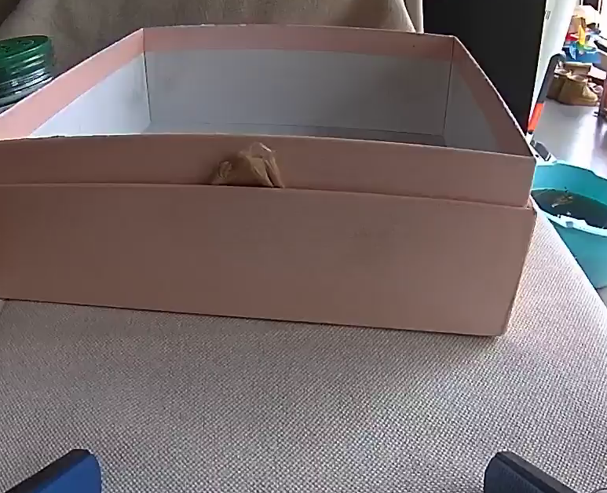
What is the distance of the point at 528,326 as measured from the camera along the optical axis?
8.04 inches

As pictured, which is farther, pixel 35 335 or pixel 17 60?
pixel 17 60

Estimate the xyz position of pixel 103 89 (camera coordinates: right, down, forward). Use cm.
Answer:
(-10.6, -8.6, 29.4)

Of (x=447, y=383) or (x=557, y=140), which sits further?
(x=557, y=140)

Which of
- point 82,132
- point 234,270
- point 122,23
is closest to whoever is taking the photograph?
point 234,270

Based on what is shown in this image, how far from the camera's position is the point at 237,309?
0.202m

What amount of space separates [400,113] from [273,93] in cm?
7.7

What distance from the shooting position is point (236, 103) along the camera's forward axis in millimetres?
352

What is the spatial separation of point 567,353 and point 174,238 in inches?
5.60

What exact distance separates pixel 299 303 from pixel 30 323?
101mm

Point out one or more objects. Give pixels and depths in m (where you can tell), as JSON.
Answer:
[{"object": "box", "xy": [253, 246], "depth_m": 0.187}, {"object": "teal basin", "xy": [594, 218]}]

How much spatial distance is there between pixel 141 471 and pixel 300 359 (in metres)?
0.064

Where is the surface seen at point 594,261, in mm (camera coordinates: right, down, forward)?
(597, 16, 1098)

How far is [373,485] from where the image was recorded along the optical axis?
0.478ft

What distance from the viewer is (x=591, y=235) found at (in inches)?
41.48

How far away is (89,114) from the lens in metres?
0.282

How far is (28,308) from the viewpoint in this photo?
0.208m

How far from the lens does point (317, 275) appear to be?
0.191m
